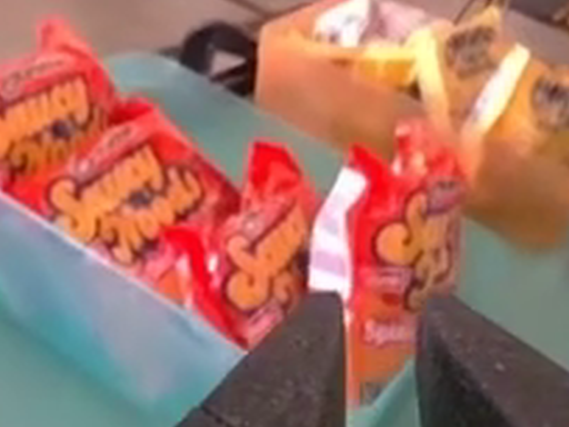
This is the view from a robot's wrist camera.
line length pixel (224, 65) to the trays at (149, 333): 35.0 cm.
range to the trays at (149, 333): 37.6 cm.
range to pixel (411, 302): 38.7 cm.
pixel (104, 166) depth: 43.4 cm.
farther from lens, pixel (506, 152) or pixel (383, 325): Pixel (506, 152).
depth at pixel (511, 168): 59.2 cm.
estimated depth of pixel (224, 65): 68.6 cm.
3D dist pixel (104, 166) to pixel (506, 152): 28.0 cm.
